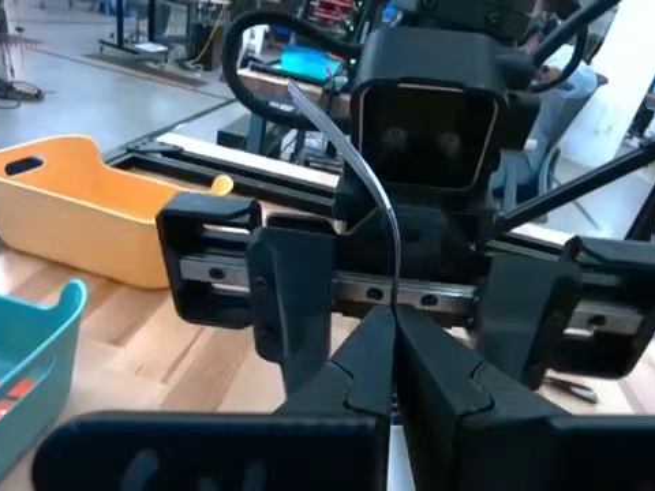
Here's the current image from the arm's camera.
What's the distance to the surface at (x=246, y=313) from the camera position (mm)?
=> 183 millimetres
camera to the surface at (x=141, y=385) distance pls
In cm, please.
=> 31.8 centimetres
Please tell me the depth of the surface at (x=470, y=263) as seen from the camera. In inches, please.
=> 6.3 inches
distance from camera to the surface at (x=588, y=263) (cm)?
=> 14.4 centimetres
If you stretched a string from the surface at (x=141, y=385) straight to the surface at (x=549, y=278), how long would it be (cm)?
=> 28.5 centimetres
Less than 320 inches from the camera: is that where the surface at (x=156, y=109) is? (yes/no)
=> yes
